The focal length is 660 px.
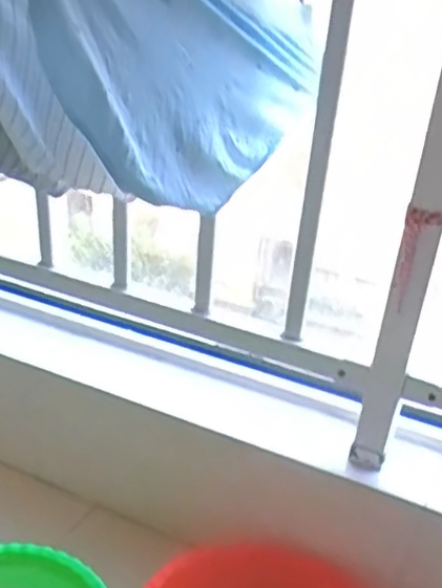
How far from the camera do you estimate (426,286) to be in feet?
2.35

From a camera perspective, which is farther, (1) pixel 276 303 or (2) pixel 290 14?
(1) pixel 276 303

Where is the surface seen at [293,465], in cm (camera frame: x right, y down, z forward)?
(9.6, 22.9, 85.1)

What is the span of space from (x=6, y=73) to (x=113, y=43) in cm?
10.8

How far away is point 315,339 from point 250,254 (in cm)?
15.7

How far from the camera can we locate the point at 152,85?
2.060ft

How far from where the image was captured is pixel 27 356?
113.0 centimetres

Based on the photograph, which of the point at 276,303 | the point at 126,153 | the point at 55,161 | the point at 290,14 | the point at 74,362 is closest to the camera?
the point at 126,153

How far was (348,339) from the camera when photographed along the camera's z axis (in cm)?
93.3

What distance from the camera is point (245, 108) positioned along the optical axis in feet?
2.39

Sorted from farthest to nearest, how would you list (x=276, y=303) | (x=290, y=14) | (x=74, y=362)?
1. (x=74, y=362)
2. (x=276, y=303)
3. (x=290, y=14)

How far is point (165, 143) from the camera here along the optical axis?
0.65 meters

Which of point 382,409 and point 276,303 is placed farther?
point 276,303

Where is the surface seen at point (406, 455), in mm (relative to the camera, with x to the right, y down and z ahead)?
(236, 207, 821)

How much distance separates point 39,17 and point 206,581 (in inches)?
25.84

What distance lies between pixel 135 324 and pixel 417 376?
1.589 feet

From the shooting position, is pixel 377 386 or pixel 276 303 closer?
pixel 377 386

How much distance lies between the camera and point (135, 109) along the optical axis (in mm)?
616

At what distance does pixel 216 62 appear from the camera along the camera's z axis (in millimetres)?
675

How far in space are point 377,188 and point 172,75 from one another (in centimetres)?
31.8

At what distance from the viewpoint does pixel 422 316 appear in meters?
0.73

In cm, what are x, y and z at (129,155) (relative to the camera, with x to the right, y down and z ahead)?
(-8.1, -11.7, 61.4)

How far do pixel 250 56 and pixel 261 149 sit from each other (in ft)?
0.32
